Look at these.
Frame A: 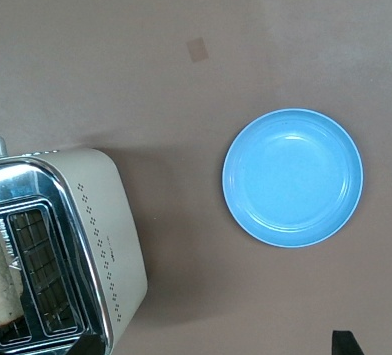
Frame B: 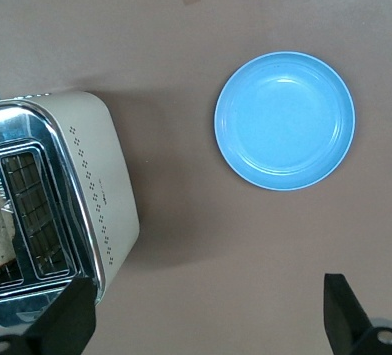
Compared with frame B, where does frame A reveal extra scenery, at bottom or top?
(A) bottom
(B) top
B
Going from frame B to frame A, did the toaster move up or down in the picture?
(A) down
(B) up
A
